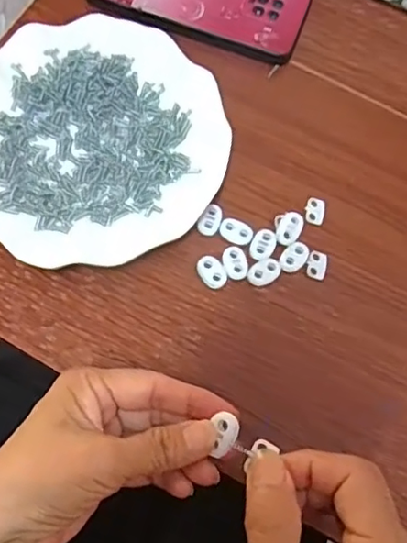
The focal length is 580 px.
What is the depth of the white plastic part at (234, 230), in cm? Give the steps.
Edges: (220, 226), (252, 238)
Real span ≈ 2.3 cm
Apparent span = √((252 − 220)² + (238 − 226)²) = 34 px
Distance = focal length × real span ÷ apparent span = 580 × 2.3 ÷ 34 = 39.2 cm
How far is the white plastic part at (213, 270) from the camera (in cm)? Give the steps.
Edges: (202, 257), (221, 288)
Real span ≈ 2.4 cm
Apparent span = √((221 − 202)² + (288 − 257)²) = 36 px
Distance = focal length × real span ÷ apparent span = 580 × 2.4 ÷ 36 = 38.7 cm
